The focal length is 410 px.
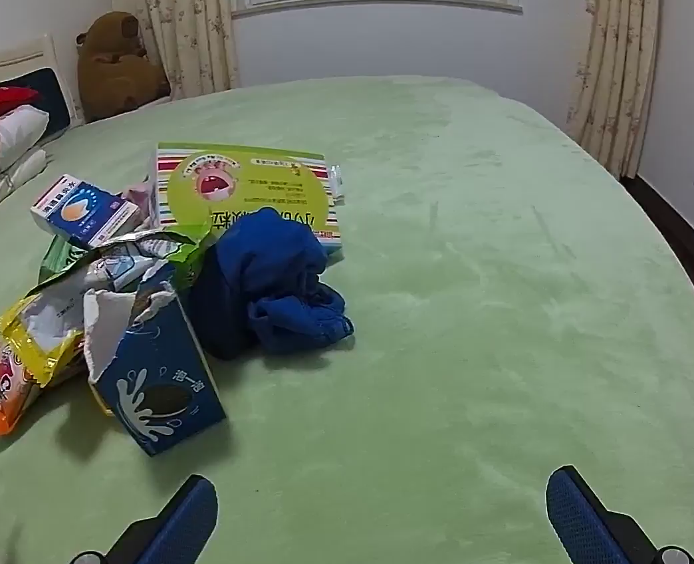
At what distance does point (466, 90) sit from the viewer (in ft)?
3.690

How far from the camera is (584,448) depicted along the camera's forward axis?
0.163 metres

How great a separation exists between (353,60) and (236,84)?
64.9cm

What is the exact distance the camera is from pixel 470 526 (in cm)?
14.0

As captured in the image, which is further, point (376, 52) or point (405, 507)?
point (376, 52)

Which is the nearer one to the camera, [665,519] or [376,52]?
[665,519]

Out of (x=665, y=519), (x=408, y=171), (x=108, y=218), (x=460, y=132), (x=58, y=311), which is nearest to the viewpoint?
(x=665, y=519)

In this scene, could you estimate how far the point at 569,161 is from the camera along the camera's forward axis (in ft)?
1.756

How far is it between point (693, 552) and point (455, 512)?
0.407 feet

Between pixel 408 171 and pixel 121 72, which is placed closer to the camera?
pixel 408 171

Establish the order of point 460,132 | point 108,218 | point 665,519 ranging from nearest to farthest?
point 665,519 < point 108,218 < point 460,132

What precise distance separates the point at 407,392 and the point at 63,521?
0.656 feet

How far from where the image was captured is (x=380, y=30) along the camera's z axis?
189.1 centimetres

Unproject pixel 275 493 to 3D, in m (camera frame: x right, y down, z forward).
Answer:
(-0.033, 0.091, 0.161)

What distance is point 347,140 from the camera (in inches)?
24.79

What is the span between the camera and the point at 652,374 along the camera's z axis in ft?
0.651

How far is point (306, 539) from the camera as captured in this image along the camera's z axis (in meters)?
0.142

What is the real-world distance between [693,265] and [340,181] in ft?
5.784

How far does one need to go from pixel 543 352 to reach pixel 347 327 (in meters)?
0.118

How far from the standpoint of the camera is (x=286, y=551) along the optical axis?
0.138 m

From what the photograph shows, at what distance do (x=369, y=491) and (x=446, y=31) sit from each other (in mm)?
2269

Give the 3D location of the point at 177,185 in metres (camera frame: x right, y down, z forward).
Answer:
(-0.113, -0.068, 0.255)

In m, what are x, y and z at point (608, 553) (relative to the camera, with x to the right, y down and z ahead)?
(0.056, 0.055, 0.059)
